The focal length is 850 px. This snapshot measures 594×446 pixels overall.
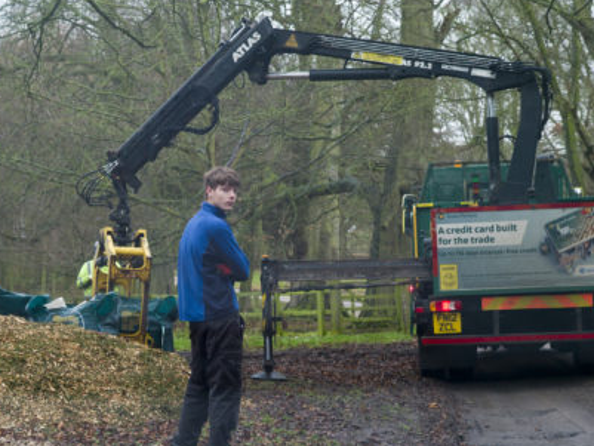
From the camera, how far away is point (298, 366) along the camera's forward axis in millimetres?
12169

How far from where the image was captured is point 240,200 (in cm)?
1829

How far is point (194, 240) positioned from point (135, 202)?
12.7 m

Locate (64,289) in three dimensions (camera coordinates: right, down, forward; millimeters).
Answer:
(-6635, 1902, 24249)

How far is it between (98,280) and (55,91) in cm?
720

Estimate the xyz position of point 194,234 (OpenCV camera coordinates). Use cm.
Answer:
(-63, 7, 526)

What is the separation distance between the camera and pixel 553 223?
32.0 feet

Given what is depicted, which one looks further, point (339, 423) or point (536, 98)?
point (536, 98)

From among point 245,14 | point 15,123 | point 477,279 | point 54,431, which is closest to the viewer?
point 54,431

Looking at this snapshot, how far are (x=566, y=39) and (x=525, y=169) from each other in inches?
348

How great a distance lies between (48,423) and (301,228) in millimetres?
15490

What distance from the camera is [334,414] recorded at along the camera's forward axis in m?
7.84

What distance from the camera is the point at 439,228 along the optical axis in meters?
9.83

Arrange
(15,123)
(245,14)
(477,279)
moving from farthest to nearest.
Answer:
(15,123) → (245,14) → (477,279)

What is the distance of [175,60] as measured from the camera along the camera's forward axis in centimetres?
1614

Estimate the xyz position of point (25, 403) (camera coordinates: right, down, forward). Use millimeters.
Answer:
(-2212, 1475, 6931)

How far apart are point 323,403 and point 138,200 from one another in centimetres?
977

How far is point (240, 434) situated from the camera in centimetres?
667

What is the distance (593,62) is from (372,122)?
256 inches

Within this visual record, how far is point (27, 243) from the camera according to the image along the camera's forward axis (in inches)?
875

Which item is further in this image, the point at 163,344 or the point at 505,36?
the point at 505,36

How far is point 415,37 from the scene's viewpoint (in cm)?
1841

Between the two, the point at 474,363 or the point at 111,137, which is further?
the point at 111,137
